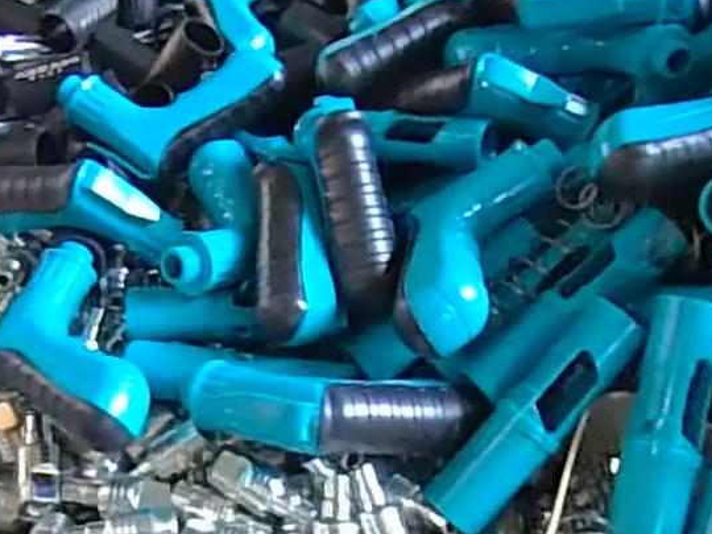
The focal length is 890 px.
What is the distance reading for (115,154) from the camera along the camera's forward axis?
54.7 centimetres

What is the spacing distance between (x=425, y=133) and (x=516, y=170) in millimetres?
80

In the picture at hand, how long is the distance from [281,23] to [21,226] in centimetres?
24.6

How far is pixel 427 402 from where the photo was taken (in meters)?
0.416

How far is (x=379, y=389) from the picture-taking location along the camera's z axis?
404mm

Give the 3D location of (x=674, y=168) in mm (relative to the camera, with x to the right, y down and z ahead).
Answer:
(141, -45, 419)

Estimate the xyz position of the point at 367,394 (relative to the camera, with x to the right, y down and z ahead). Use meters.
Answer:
(0.003, 0.056, 0.399)

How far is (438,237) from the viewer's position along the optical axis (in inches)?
17.30

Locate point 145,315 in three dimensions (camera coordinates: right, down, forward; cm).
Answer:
(-11.4, 2.6, 46.7)

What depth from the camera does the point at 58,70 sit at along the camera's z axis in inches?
23.61

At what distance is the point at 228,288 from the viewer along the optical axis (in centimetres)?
46.7

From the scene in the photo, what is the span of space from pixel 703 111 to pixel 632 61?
0.301ft

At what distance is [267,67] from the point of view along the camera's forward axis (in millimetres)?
552

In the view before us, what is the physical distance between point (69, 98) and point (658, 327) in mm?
365

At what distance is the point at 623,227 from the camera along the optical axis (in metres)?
0.443

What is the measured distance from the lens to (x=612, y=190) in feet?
1.388
